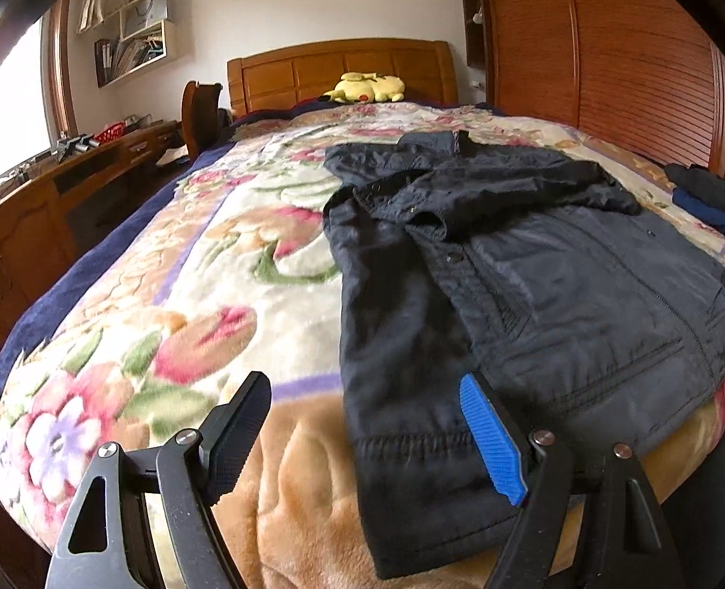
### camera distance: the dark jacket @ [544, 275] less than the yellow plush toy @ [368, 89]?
yes

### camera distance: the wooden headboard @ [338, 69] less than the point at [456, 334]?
no

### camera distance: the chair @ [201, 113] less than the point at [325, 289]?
no

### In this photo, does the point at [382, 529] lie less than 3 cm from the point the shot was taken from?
no

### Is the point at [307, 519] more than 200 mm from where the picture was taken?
no

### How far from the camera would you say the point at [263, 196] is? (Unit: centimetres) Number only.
43.1

